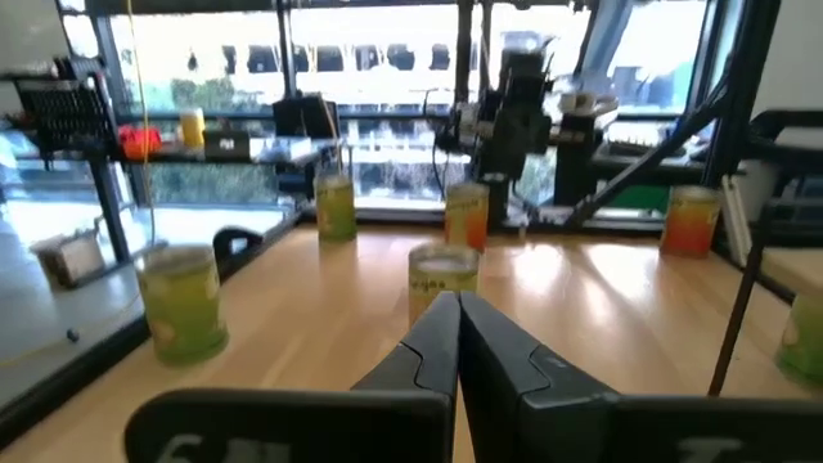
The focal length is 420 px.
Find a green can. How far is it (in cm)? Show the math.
Position in the image: (178, 278)
Opposite edges: (172, 245), (194, 362)
Apparent size = √((194 - 172)² + (362 - 245)²) = 119 px
True size ≈ 11.5 cm
Distance = focal length × true size / apparent size = 420 × 11.5 / 119 = 40.6 cm
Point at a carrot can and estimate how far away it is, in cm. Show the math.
Position in the image: (467, 194)
Opposite edges: (445, 217), (486, 217)
Apparent size = 486 - 445 = 41 px
True size ≈ 6.3 cm
Distance = focal length × true size / apparent size = 420 × 6.3 / 41 = 64.5 cm
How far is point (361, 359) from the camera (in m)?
0.400
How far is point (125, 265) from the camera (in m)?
2.627
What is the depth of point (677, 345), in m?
0.421
